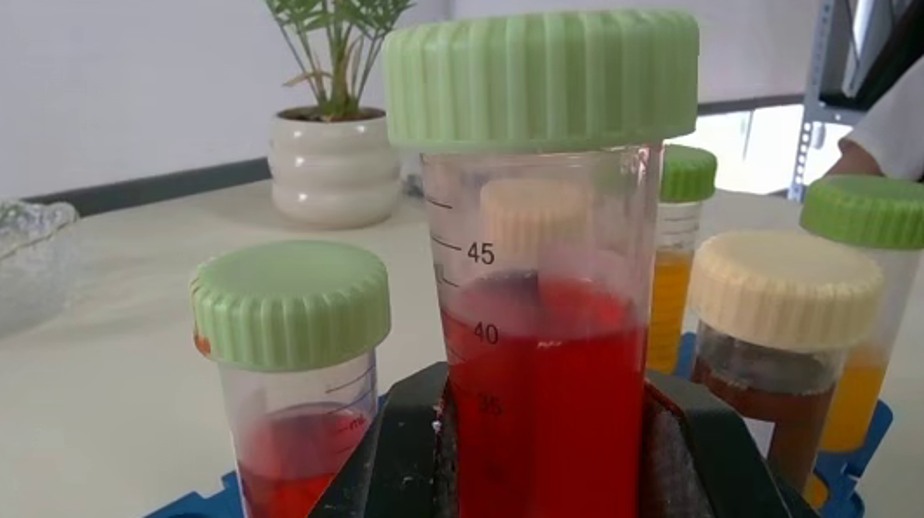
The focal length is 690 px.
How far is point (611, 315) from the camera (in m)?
0.07
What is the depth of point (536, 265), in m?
0.07
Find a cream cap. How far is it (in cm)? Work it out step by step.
Location: (790, 291)
Opposite edges: (693, 273), (880, 307)
Span in the image = sqrt((880 - 693)^2 + (307 - 273)^2) = 190 px
Real span ≈ 3.4 cm
Depth = focal length * real span / span in the image = 690 * 3.4 / 190 = 12.3 cm
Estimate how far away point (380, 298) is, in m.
0.12
